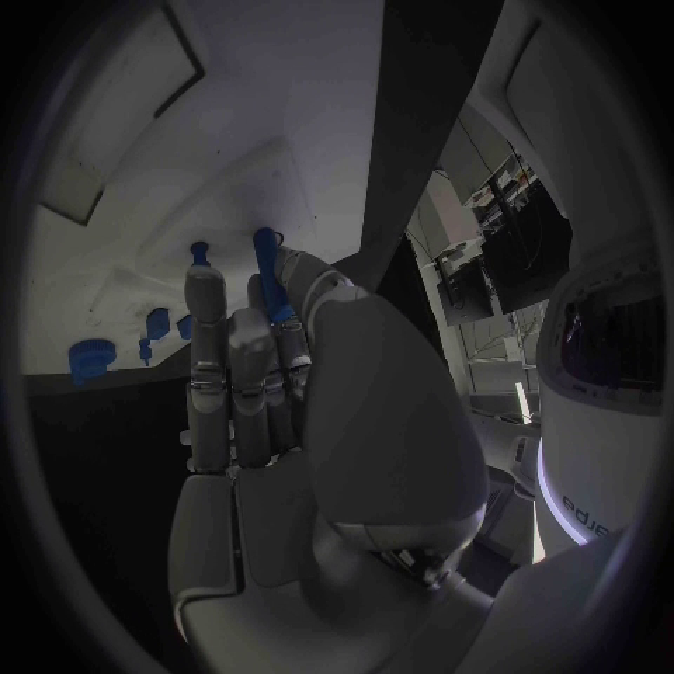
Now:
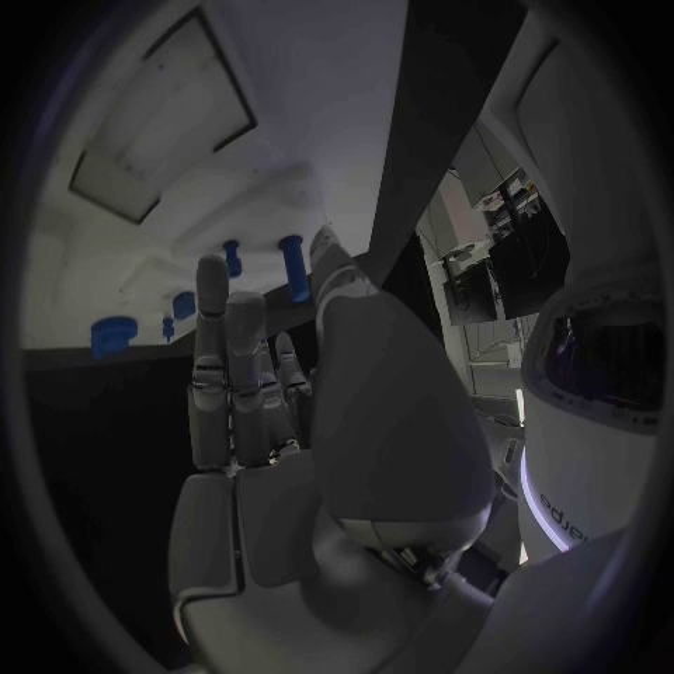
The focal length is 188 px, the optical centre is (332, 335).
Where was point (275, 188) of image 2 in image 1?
[244, 171]
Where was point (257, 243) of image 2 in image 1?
[230, 245]
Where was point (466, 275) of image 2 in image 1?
[460, 274]
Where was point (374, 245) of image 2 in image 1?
[365, 243]
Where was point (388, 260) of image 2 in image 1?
[381, 261]
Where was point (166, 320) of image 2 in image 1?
[142, 342]
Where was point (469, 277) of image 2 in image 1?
[463, 276]
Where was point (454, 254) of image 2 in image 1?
[446, 254]
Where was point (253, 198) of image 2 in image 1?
[218, 186]
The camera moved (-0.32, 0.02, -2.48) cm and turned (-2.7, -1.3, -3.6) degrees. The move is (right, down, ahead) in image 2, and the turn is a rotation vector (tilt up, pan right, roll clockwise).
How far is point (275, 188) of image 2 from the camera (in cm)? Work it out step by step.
Match in image 1: (244, 171)
Lens distortion: too large to triangulate
Estimated depth ≈ 9.3 cm
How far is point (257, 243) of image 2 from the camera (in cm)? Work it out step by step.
Match in image 1: (230, 245)
Lens distortion: too large to triangulate
Estimated depth ≈ 13.5 cm
